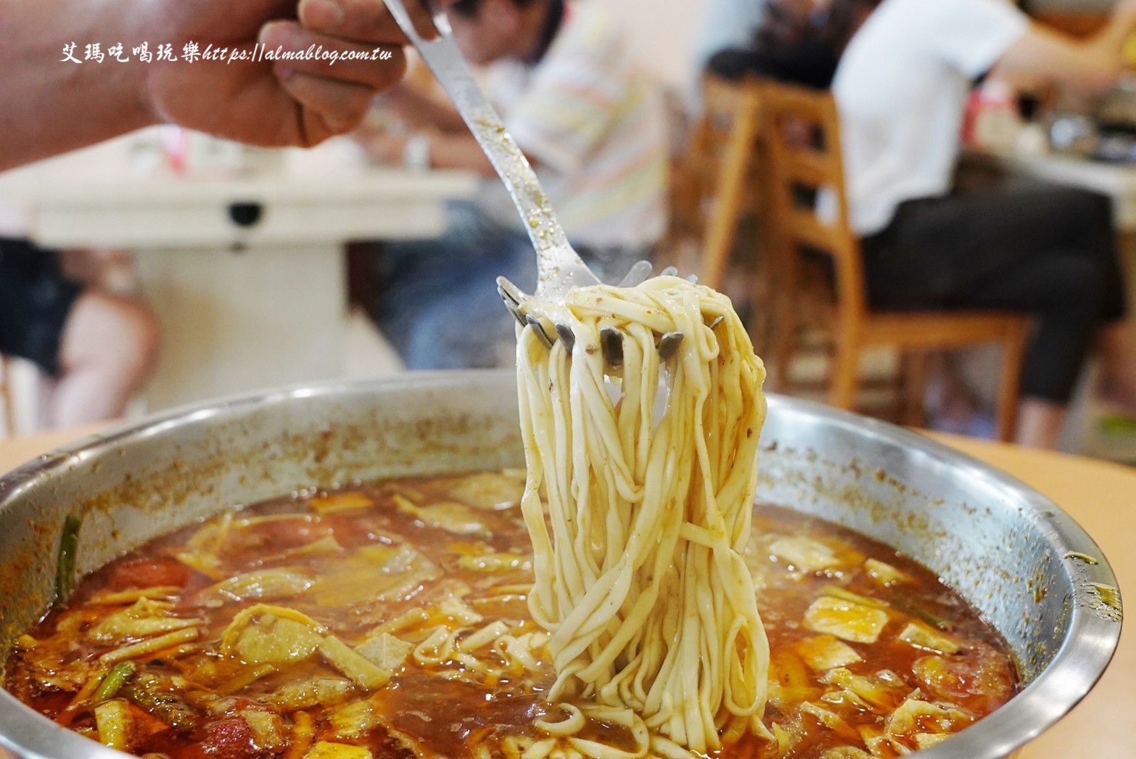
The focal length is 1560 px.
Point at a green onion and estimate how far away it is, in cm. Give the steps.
Location: (67, 558)
Opposite edges: (62, 601), (73, 514)
Span in the image = √((73 − 62)² + (601 − 514)²) = 88 px
Physical span ≈ 3.3 cm
Depth = focal length × physical span / span in the image = 1560 × 3.3 / 88 = 58.5 cm
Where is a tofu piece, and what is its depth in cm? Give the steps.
Location: (845, 620)
Opposite edges: (804, 612), (886, 624)
Span in the image = √((886 − 804)² + (624 − 612)²) = 83 px
Physical span ≈ 3.1 cm
Depth = focal length × physical span / span in the image = 1560 × 3.1 / 83 = 58.3 cm
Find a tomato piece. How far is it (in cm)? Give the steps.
Location: (149, 574)
Opposite edges: (110, 576), (188, 572)
Span in the image = √((188 − 110)² + (576 − 572)²) = 78 px
Physical span ≈ 3.0 cm
Depth = focal length × physical span / span in the image = 1560 × 3.0 / 78 = 60.0 cm
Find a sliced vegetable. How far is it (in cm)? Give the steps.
Location: (138, 622)
Opposite edges: (88, 630), (202, 620)
Span in the image = √((202 − 88)² + (630 − 620)²) = 114 px
Physical span ≈ 4.1 cm
Depth = focal length × physical span / span in the image = 1560 × 4.1 / 114 = 56.1 cm
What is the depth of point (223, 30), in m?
0.652
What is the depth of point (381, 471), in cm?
68.3
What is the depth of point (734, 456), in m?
0.528
